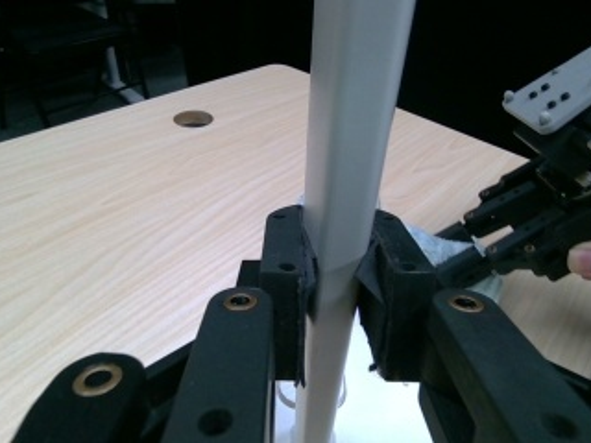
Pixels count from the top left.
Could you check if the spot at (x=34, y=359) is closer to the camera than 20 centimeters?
no
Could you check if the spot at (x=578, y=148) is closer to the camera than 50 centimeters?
yes
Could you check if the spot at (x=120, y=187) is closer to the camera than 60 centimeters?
yes
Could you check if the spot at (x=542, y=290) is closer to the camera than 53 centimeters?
yes
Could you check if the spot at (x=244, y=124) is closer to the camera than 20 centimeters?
no
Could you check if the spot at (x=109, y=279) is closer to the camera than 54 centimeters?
yes
